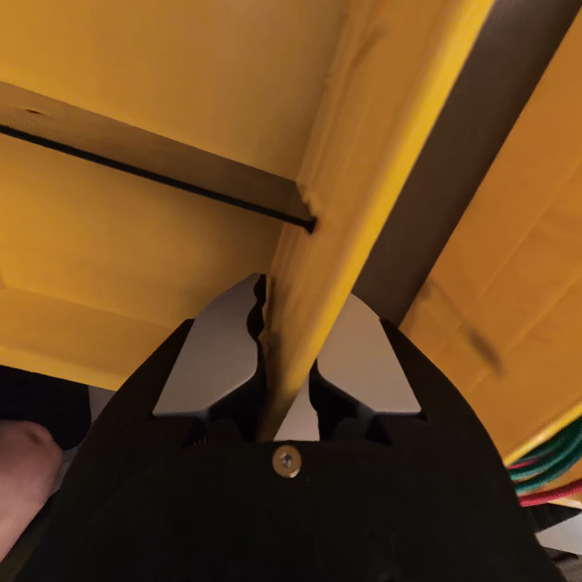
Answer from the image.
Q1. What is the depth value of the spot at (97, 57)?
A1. about 4.5 in

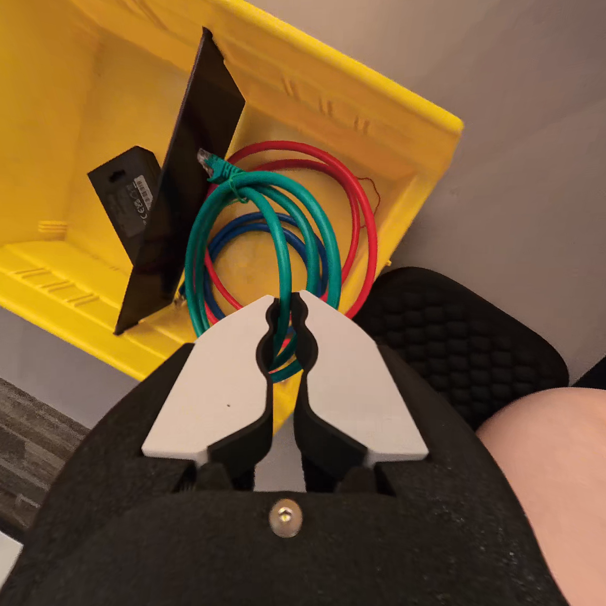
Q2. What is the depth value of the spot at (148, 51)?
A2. about 9.1 in

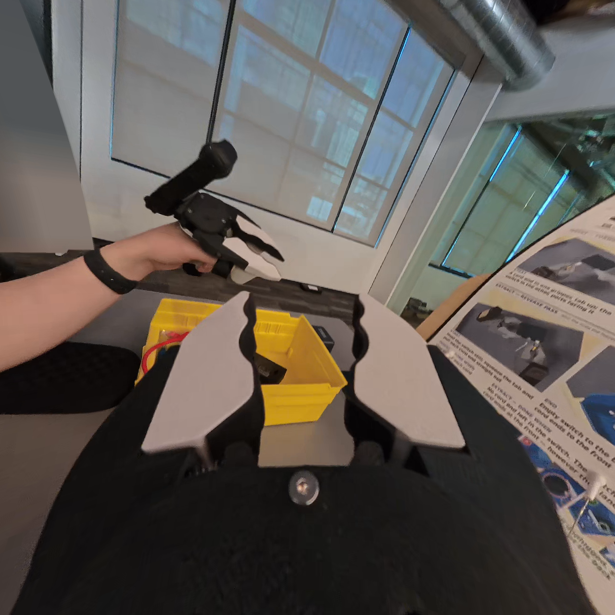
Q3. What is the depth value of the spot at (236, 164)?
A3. about 100.8 in

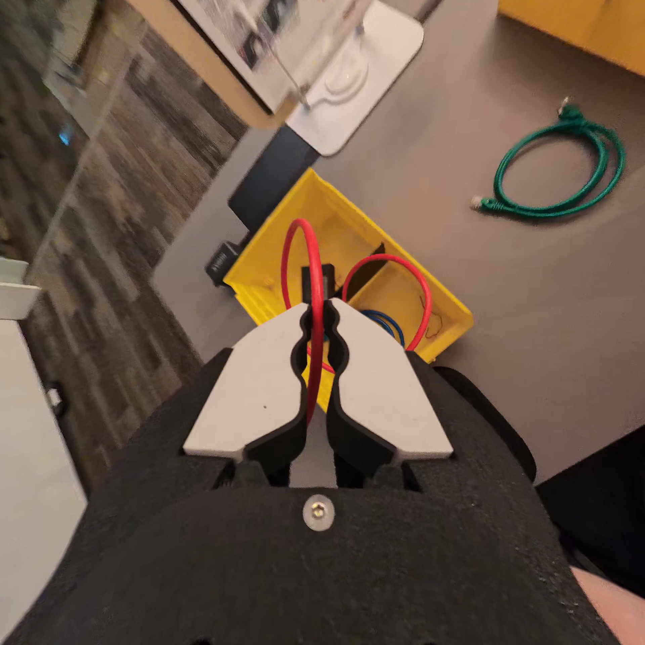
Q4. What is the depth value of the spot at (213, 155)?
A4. about 61.9 in

